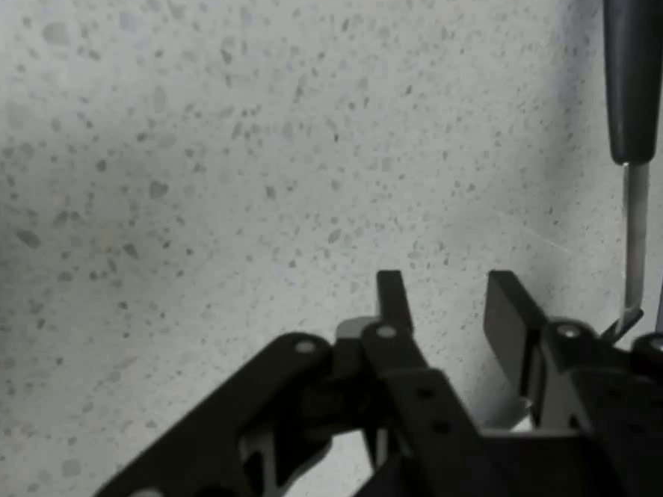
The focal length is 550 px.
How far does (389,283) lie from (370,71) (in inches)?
2.38

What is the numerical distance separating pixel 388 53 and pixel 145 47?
7.0 cm

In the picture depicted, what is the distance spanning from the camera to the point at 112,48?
112 mm

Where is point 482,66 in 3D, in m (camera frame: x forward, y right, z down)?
(0.183, 0.051, -0.061)

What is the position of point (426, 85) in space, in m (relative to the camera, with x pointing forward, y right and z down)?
(0.171, 0.030, -0.051)

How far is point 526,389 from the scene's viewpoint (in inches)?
5.43

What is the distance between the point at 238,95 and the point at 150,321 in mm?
61

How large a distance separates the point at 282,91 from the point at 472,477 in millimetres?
102

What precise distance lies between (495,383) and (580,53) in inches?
6.39

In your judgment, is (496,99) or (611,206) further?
(611,206)

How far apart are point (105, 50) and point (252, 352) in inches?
3.69

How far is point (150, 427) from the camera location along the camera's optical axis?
155 millimetres

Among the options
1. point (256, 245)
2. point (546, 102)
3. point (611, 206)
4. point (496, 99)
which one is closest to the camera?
point (256, 245)

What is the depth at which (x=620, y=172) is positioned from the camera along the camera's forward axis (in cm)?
28.1

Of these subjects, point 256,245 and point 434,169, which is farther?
point 434,169

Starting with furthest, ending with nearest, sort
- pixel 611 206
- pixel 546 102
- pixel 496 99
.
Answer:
pixel 611 206, pixel 546 102, pixel 496 99

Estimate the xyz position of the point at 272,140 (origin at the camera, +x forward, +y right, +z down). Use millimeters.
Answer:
(144, -15, -28)

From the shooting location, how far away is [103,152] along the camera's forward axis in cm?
11.9

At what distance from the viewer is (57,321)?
12.7 cm

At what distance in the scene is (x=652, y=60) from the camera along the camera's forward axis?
7.28 inches

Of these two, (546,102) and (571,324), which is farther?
(546,102)

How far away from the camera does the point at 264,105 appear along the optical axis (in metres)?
0.138

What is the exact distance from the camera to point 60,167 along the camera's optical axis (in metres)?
0.115
